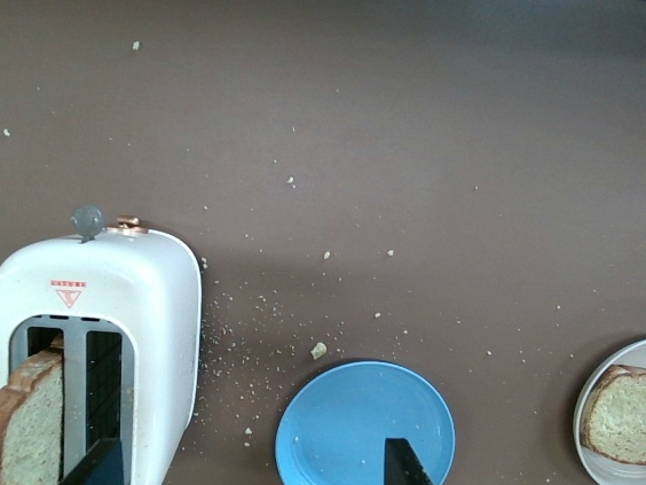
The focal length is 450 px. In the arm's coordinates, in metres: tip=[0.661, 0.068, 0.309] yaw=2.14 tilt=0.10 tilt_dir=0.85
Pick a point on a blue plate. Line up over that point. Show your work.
Blue plate: at (337, 424)
Where the gripper would land: (265, 284)
Error right in the image ≈ 0.076 m
Error up in the image ≈ -0.161 m
Image right, in the arm's axes = (cos(yaw), sin(yaw)) = (cos(2.14), sin(2.14)) = (-0.539, 0.842)
Image up, in the arm's axes = (-sin(yaw), cos(yaw)) = (-0.842, -0.539)
Move = error right × image right + error up × image up = 0.076 × (-0.539, 0.842) + (-0.161) × (-0.842, -0.539) = (0.095, 0.151) m
Goal = tip + move = (0.661, 0.068) + (0.095, 0.151) = (0.756, 0.219) m
Distance to move = √(0.095² + 0.151²) = 0.178 m
Lined up before moving (within 0.02 m)? 0.178 ≥ 0.02, so no
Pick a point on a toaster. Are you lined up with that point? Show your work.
Toaster: at (115, 289)
Where the gripper would land: (265, 284)
Error right in the image ≈ -0.102 m
Error up in the image ≈ 0.031 m
Image right, in the arm's axes = (cos(yaw), sin(yaw)) = (cos(2.14), sin(2.14)) = (-0.539, 0.842)
Image up, in the arm's axes = (-sin(yaw), cos(yaw)) = (-0.842, -0.539)
Move = error right × image right + error up × image up = -0.102 × (-0.539, 0.842) + 0.031 × (-0.842, -0.539) = (0.029, -0.103) m
Goal = tip + move = (0.661, 0.068) + (0.029, -0.103) = (0.690, -0.035) m
Distance to move = √(0.029² + (-0.103)²) = 0.107 m
Lined up (within 0.02 m)? 0.107 ≥ 0.02, so no
